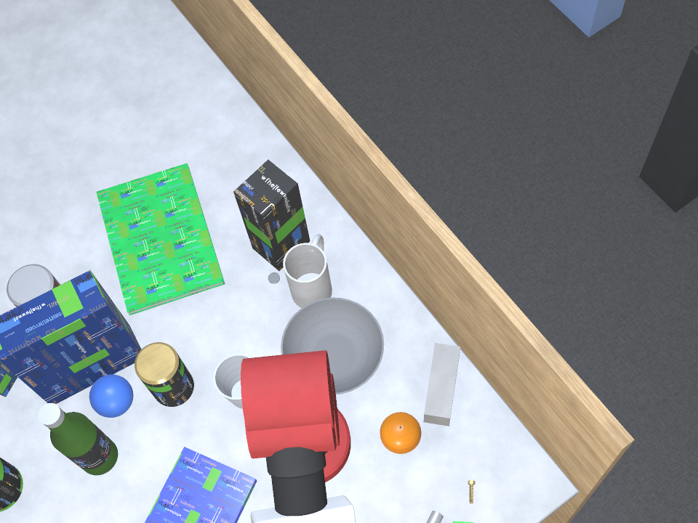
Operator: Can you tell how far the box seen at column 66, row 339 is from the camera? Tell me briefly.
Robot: 4.7 feet, roughly.
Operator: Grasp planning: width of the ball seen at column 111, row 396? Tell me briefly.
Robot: About 0.2 feet, judging by the image.
